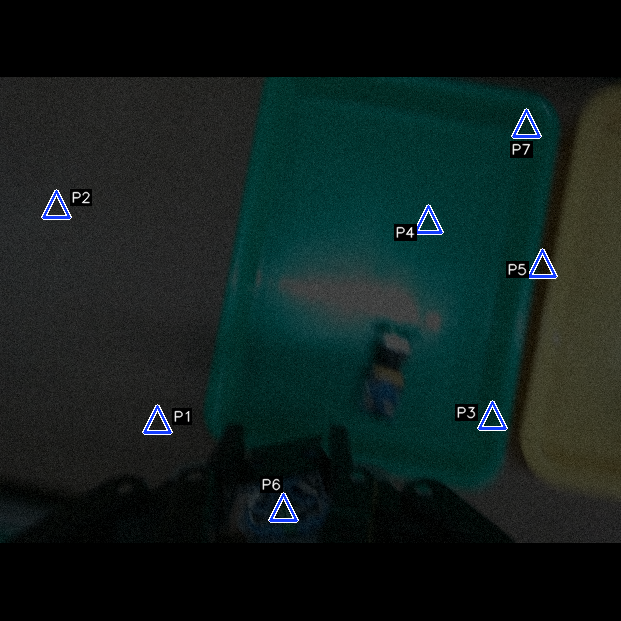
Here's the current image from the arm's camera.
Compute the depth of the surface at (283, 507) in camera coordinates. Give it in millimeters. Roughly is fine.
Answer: 134
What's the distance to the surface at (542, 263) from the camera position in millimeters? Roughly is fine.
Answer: 323
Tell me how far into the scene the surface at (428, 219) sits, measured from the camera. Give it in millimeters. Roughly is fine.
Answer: 335
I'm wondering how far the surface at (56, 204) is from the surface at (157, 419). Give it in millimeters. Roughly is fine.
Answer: 219
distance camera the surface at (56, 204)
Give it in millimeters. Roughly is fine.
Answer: 342
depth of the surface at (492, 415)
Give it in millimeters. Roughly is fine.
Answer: 314
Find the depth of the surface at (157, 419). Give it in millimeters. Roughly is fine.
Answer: 335
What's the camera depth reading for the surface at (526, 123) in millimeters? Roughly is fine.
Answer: 323
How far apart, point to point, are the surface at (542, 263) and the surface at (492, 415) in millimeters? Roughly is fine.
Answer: 137
